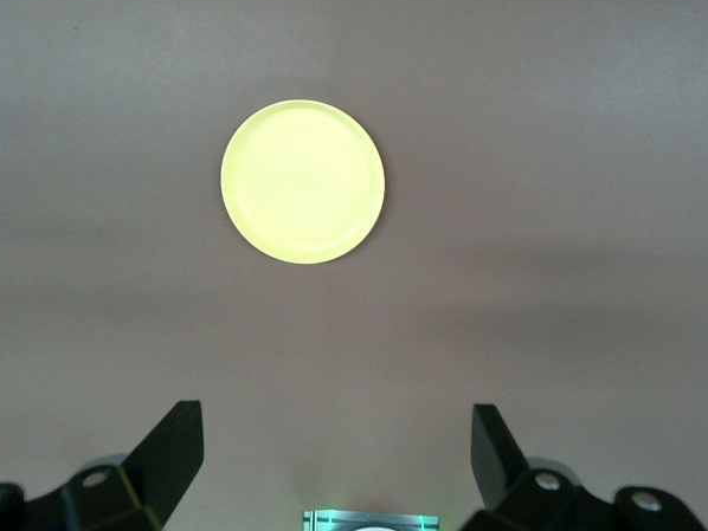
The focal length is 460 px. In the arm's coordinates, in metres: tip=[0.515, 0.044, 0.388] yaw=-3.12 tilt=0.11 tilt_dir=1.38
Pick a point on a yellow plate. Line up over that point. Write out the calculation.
Yellow plate: pixel (302, 167)
Spot straight below the gripper: (367, 228)
Gap right in the picture ≈ -0.073 m
Gap up in the picture ≈ 0.071 m
Picture right, in the arm's axes = (cos(yaw), sin(yaw)) = (cos(-3.12), sin(-3.12)) = (-1.000, -0.022)
Picture up, in the arm's axes = (-sin(yaw), cos(yaw)) = (0.022, -1.000)
Move = gap right × picture right + gap up × picture up = -0.073 × (-1.000, -0.022) + 0.071 × (0.022, -1.000) = (0.075, -0.069) m
Goal = tip + move = (0.515, 0.044) + (0.075, -0.069) = (0.590, -0.025) m
Length of the move = √(0.075² + (-0.069)²) = 0.102 m
Lined up to begin with (within 0.02 m)? 0.102 ≥ 0.02, so no
